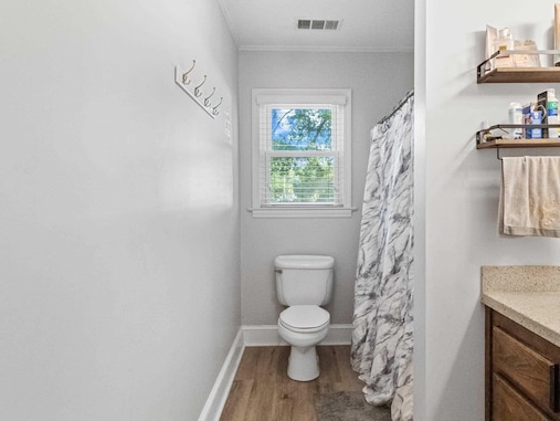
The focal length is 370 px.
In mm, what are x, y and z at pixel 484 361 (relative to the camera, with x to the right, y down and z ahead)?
(814, 602, 1433)

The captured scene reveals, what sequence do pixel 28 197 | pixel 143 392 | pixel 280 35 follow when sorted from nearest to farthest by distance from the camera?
pixel 28 197, pixel 143 392, pixel 280 35

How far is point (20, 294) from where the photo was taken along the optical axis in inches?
26.0

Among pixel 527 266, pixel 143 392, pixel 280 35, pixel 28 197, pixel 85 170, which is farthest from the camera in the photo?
pixel 280 35

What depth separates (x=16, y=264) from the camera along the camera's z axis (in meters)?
0.65

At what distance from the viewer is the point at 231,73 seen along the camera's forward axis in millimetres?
2717

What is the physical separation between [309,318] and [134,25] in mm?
1945

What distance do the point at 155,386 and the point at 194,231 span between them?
0.66 m

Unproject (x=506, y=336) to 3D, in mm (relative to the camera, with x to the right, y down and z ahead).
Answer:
(799, 444, 1266)

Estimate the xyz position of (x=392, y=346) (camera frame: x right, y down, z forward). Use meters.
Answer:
(0.66, 0.80, 2.15)

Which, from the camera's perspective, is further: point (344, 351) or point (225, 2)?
point (344, 351)

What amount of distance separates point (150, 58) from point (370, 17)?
1783mm

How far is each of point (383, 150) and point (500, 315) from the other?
4.75ft

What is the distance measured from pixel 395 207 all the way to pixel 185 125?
1267mm

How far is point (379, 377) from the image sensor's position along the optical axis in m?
2.20

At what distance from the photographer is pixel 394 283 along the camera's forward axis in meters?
2.16

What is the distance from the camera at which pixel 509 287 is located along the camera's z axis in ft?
4.63

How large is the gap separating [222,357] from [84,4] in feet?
6.52

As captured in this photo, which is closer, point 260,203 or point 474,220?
point 474,220

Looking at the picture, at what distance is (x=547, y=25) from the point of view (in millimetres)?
1404

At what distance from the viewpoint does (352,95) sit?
298 centimetres

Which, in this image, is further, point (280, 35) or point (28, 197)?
point (280, 35)

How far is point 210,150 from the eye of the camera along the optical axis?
2031 millimetres
